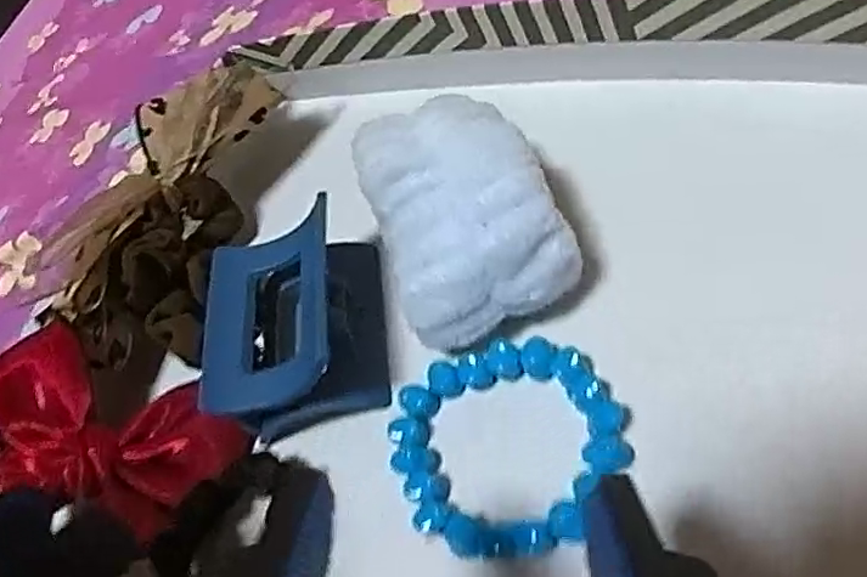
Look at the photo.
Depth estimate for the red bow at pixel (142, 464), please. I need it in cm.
21.6

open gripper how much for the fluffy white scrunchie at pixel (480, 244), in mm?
47

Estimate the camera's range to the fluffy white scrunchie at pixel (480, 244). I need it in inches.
7.4

